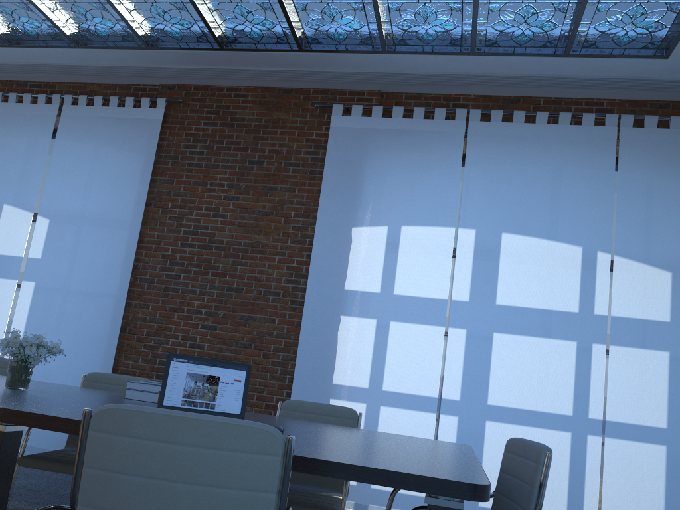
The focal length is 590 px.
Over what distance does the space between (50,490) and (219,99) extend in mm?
4021

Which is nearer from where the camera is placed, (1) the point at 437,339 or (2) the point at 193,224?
(1) the point at 437,339

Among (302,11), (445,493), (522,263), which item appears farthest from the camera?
(522,263)

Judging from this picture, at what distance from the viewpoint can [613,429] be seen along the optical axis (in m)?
4.81

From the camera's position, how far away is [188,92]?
6.30 m

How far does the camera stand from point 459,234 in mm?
5375

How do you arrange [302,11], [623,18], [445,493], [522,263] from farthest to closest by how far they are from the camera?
[522,263] → [302,11] → [623,18] → [445,493]

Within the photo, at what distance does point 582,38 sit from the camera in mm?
4700

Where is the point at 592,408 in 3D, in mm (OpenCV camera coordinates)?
(2093, 1079, 4875)

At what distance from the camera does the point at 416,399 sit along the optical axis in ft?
16.9

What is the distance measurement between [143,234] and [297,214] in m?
1.63

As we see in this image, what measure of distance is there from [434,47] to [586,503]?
4.00 m

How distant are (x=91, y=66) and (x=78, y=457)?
5732 mm

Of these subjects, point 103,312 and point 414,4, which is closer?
point 414,4

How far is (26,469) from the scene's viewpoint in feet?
16.6

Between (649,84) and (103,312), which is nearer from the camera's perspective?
(649,84)

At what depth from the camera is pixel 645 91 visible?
209 inches

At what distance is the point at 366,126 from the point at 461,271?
1711mm

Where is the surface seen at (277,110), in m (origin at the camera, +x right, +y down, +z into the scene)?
(-0.64, -1.73, 6.06)

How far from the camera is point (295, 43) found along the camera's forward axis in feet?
17.4

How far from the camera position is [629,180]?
5.20 m

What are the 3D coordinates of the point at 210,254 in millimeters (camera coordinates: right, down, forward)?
(-1294, -244, 5866)

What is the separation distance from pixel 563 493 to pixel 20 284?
6010mm
